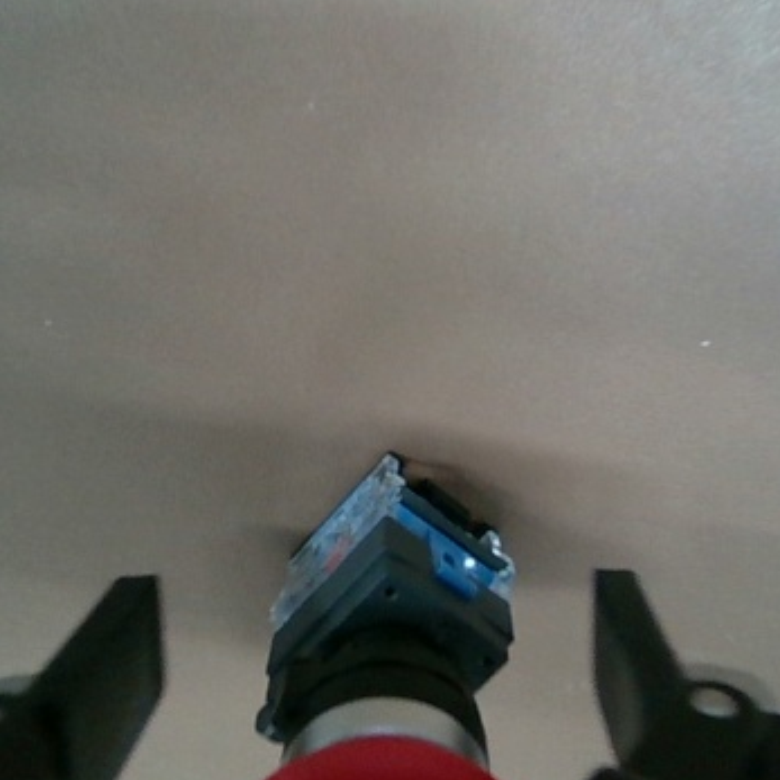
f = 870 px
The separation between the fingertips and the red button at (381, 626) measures 2.3 centimeters.
